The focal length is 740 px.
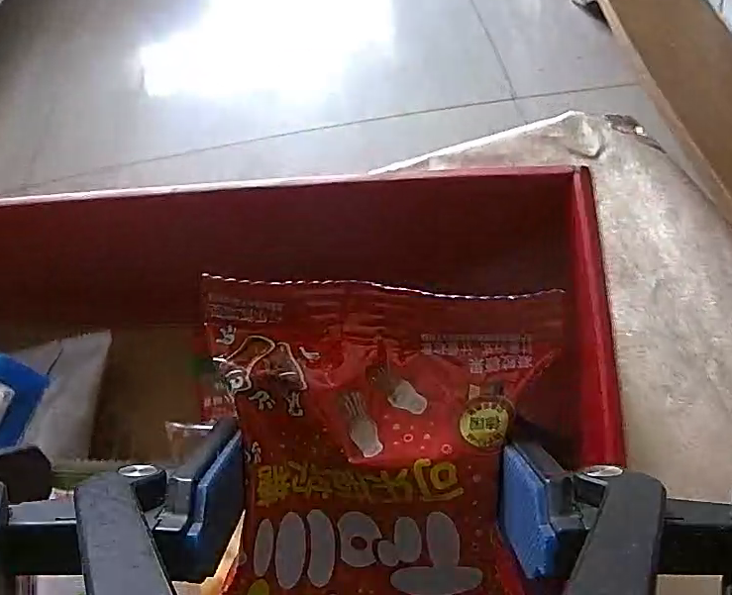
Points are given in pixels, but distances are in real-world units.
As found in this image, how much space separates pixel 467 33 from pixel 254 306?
804 millimetres

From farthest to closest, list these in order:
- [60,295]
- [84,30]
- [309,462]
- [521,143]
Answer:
[84,30] → [521,143] → [60,295] → [309,462]

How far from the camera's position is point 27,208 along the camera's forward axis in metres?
0.25

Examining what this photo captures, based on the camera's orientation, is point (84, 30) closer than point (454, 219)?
No

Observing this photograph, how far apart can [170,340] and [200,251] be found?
0.147 feet

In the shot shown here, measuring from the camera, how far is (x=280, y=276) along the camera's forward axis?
26.0 cm

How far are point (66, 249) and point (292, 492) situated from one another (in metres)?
0.18

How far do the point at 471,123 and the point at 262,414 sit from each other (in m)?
0.67

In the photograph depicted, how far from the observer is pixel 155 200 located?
0.24 meters

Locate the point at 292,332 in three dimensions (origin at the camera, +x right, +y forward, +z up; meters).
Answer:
(-0.013, 0.135, -0.006)

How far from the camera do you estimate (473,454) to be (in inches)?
4.81

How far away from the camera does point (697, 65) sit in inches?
23.05

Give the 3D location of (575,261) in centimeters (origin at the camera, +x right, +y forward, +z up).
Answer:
(6.2, 21.5, 1.0)

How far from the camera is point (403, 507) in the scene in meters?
0.12

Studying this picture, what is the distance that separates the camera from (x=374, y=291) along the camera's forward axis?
0.447 ft

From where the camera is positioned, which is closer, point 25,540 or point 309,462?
point 25,540

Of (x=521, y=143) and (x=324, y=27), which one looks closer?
(x=521, y=143)

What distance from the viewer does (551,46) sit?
2.693ft

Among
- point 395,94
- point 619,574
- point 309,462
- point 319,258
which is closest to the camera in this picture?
point 619,574

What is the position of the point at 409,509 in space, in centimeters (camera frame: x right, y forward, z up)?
(0.7, 12.2, -3.6)

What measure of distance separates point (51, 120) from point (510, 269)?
2.642 feet

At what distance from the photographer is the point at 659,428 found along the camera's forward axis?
233 mm

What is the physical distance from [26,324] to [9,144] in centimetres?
67.3
